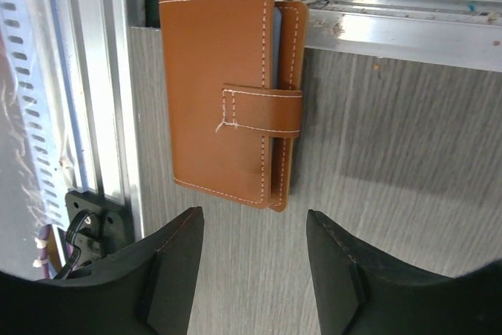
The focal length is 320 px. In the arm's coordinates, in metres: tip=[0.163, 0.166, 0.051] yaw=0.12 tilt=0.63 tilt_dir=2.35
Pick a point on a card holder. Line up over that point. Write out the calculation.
Card holder: pixel (236, 116)
Going straight down, the gripper lands at: (270, 199)
Error right in the picture ≈ -0.020 m
Error up in the picture ≈ 0.041 m
Picture right, in the arm's axes = (cos(yaw), sin(yaw)) = (cos(0.12), sin(0.12)) = (0.993, 0.120)
Picture up, in the arm's axes = (-sin(yaw), cos(yaw)) = (-0.120, 0.993)
Move = error right · picture right + error up · picture up = -0.020 · (0.993, 0.120) + 0.041 · (-0.120, 0.993) = (-0.025, 0.038) m
New position = tip + move = (0.163, 0.166) + (-0.025, 0.038) = (0.138, 0.204) m
Length of the move = √((-0.025)² + 0.038²) = 0.045 m
Lined up before the move (within 0.02 m)? 0.045 ≥ 0.02, so no
